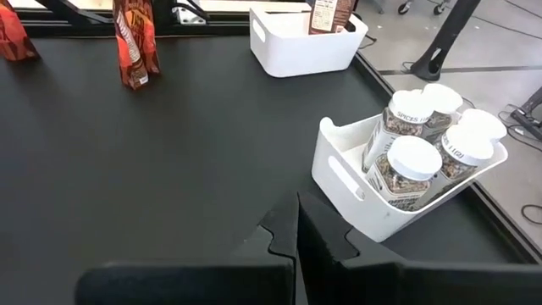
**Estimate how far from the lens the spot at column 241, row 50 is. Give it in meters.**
0.550

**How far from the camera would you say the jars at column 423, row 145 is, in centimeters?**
25.4

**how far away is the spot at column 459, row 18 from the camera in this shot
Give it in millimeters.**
1885

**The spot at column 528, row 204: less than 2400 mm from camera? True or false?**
true

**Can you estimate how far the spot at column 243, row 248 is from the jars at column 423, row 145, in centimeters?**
24.4

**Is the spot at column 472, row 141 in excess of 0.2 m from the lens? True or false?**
true

